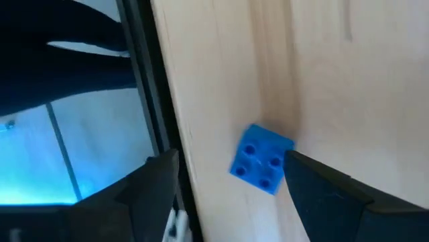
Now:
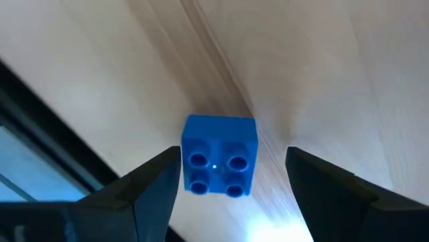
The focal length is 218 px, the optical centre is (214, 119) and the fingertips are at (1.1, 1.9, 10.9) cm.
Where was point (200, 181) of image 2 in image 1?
[243, 166]
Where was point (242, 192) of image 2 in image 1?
[270, 186]
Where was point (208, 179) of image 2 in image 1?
[248, 168]
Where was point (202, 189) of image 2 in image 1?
[242, 173]
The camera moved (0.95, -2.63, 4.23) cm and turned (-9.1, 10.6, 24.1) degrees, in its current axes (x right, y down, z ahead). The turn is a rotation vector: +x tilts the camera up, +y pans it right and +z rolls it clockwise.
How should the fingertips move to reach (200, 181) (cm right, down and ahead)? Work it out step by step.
In image 1: (243, 166)
Lens distortion: small
With the camera's turn undone = (243, 166) rotated by (9.1, -10.6, -24.1) degrees = (212, 124)
Shift in y = 124 - 181 = -57 px
Pixels from centre = 124 - 119 = 5 px
Depth = (focal length * move down - pixels from centre * move ahead) / shift = (218 * (-2.63) - 5 * 4.23) / (-57) = (-573.34 - 21.15) / (-57) = -594.49 / (-57) = 10.4 cm
Right of the camera = (x - centre x) * depth / focal length = (200 - 214) * 10.4 / 218 = -0.7 cm
Down from the camera = (y - centre y) * depth / focal length = (181 - 119) * 10.4 / 218 = 3.0 cm
Offset = (right, down, depth) - fingertips = (-0.7, 3.0, 10.4) - (1.1, 1.9, 10.9) = (-1.8, 1.1, -0.5) cm
Between the fingers? yes
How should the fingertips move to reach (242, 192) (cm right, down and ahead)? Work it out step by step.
In image 1: (270, 186)
Lens distortion: small
With the camera's turn undone = (270, 186) rotated by (9.1, -10.6, -24.1) degrees = (243, 130)
Shift in y = 130 - 192 = -62 px
Pixels from centre = 130 - 119 = 11 px
Depth = (focal length * move down - pixels from centre * move ahead) / shift = (218 * (-2.63) - 11 * 4.23) / (-62) = (-573.34 - 46.53) / (-62) = -619.87 / (-62) = 10.0 cm
Right of the camera = (x - centre x) * depth / focal length = (242 - 214) * 10.0 / 218 = 1.3 cm
Down from the camera = (y - centre y) * depth / focal length = (192 - 119) * 10.0 / 218 = 3.3 cm
Offset = (right, down, depth) - fingertips = (1.3, 3.3, 10.0) - (1.1, 1.9, 10.9) = (0.2, 1.4, -0.9) cm
Between the fingers? maybe
